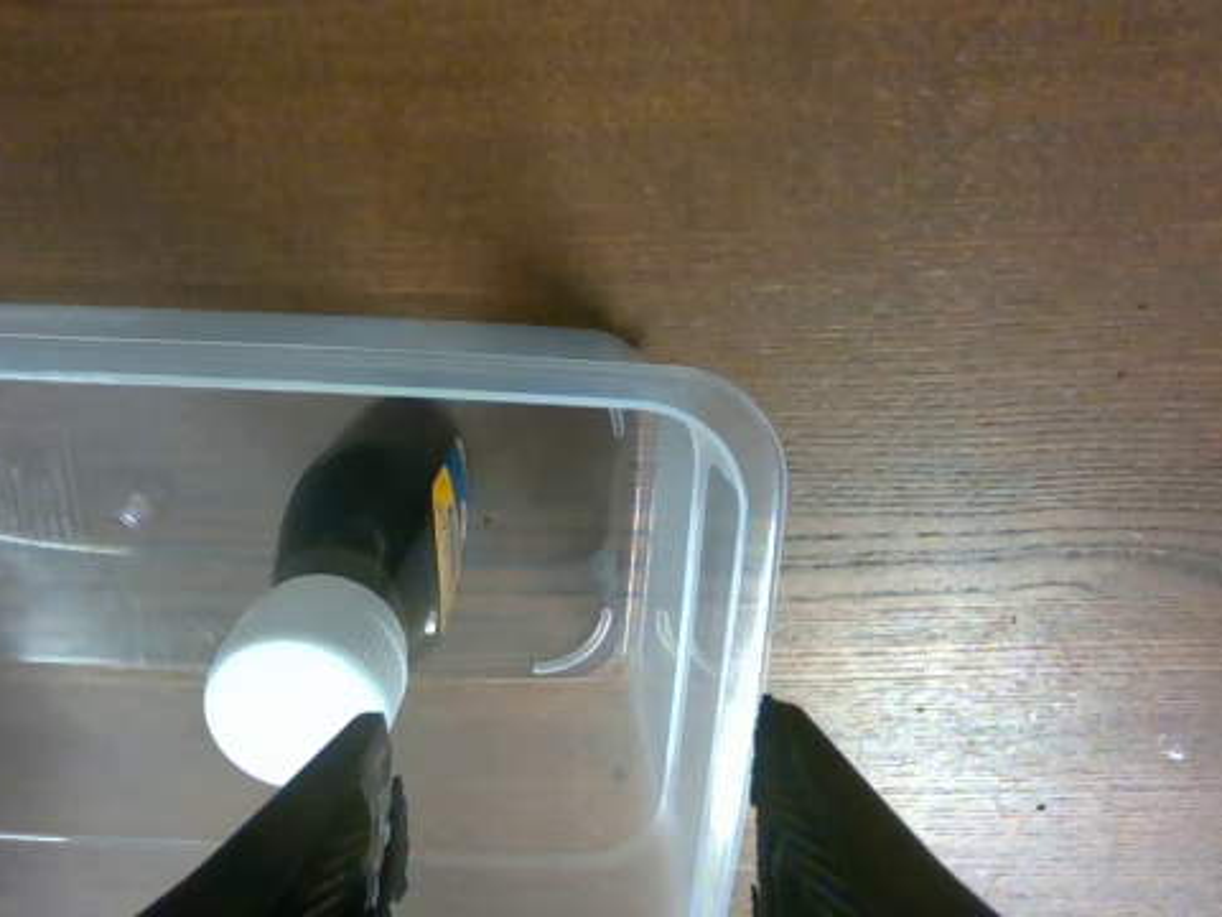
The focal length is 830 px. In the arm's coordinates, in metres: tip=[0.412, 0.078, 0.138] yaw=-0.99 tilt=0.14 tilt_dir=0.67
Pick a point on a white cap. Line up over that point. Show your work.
White cap: at (306, 671)
Going straight down, the gripper lands at: (549, 429)
Error right in the picture ≈ -0.039 m
Error up in the picture ≈ -0.012 m
Picture right, in the arm's axes = (cos(yaw), sin(yaw)) = (cos(-0.99), sin(-0.99)) = (0.549, -0.836)
Picture up, in the arm's axes = (-sin(yaw), cos(yaw)) = (0.836, 0.549)
Move = error right * picture right + error up * picture up = -0.039 * (0.549, -0.836) + (-0.012) * (0.836, 0.549) = (-0.031, 0.026) m
Target = tip + move = (0.412, 0.078) + (-0.031, 0.026) = (0.381, 0.104) m
Length of the move = sqrt((-0.031)^2 + 0.026^2) = 0.040 m
Lined up before the move (within 0.02 m)? 0.040 >= 0.02, so no
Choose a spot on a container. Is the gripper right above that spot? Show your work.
Container: at (19, 467)
Going straight down, the gripper lands at: (549, 429)
Error right in the picture ≈ -0.157 m
Error up in the picture ≈ -0.013 m
Picture right, in the arm's axes = (cos(yaw), sin(yaw)) = (cos(-0.99), sin(-0.99)) = (0.549, -0.836)
Picture up, in the arm's axes = (-sin(yaw), cos(yaw)) = (0.836, 0.549)
Move = error right * picture right + error up * picture up = -0.157 * (0.549, -0.836) + (-0.013) * (0.836, 0.549) = (-0.097, 0.124) m
Target = tip + move = (0.412, 0.078) + (-0.097, 0.124) = (0.315, 0.202) m
Length of the move = sqrt((-0.097)^2 + 0.124^2) = 0.157 m
Lined up (within 0.02 m)? 0.157 >= 0.02, so no
